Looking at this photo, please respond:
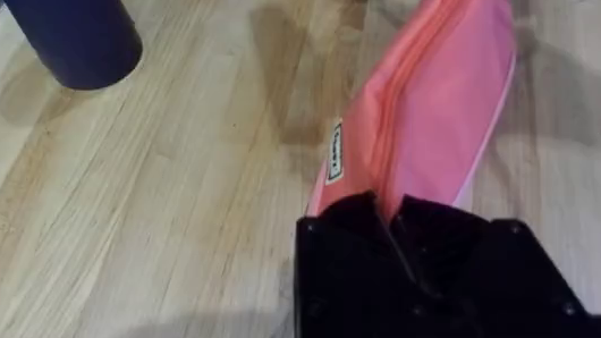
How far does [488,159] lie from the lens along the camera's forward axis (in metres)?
0.30

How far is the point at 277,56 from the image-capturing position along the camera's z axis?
335 mm

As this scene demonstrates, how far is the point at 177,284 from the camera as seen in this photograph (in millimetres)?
253

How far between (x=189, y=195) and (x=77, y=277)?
85 mm

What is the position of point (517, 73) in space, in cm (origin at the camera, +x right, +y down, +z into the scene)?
(17.1, -7.6, 33.2)

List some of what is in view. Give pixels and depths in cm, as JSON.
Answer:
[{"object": "dark blue cylinder", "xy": [67, 17], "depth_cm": 26.7}]

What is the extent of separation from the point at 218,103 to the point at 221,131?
0.97 inches

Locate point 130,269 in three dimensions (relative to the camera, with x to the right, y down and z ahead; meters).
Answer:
(-0.107, 0.063, 0.257)

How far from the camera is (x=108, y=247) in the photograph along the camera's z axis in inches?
10.34

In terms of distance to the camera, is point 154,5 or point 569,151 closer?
point 569,151

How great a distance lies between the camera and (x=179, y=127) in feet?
1.00

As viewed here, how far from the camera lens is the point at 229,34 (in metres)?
0.34

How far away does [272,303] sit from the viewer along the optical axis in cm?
25.0

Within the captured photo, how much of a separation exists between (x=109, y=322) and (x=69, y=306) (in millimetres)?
28

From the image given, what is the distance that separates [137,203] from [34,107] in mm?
121

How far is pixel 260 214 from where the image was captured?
0.27 m

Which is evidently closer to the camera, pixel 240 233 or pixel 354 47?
pixel 240 233

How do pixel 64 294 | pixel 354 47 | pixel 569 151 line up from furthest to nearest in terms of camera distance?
pixel 354 47
pixel 569 151
pixel 64 294
